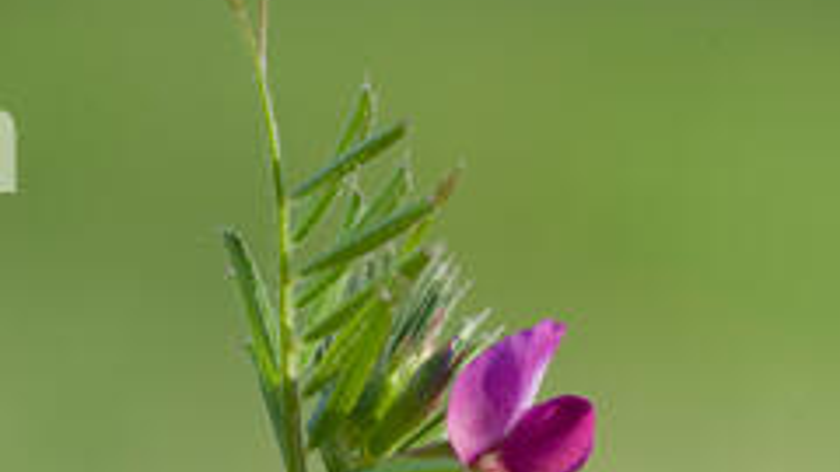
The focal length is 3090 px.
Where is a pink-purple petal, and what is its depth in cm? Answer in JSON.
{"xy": [498, 389], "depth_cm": 31.4}
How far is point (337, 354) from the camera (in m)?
0.32
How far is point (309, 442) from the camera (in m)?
0.32
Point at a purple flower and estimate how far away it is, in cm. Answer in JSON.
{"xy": [516, 410], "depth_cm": 31.5}
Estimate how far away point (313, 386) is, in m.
0.32
